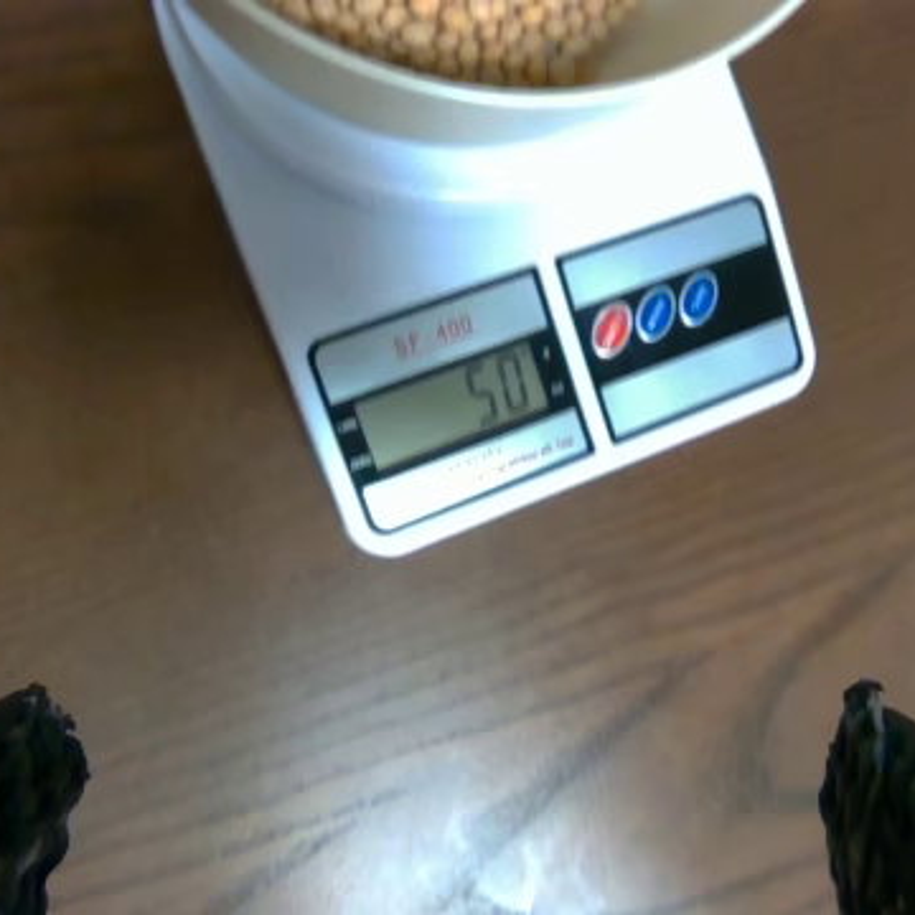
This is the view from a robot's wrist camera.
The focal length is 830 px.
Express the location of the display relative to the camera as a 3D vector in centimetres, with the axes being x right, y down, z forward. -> 0.5, -1.7, 22.7
